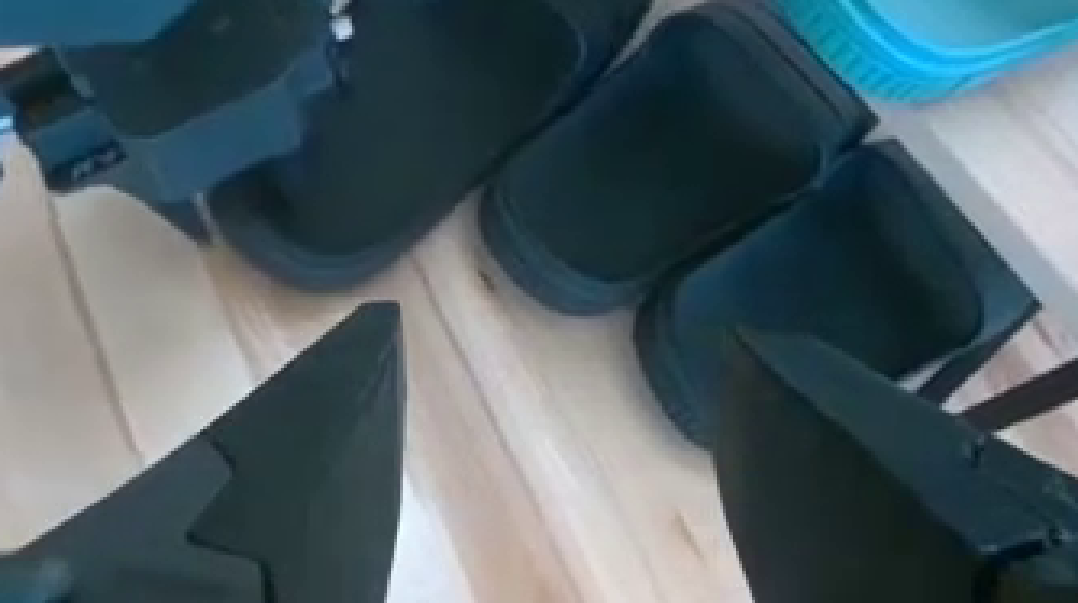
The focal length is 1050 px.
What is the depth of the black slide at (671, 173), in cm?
43.5
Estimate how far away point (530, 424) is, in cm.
39.6
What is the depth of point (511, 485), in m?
0.38
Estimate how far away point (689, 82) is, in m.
0.46
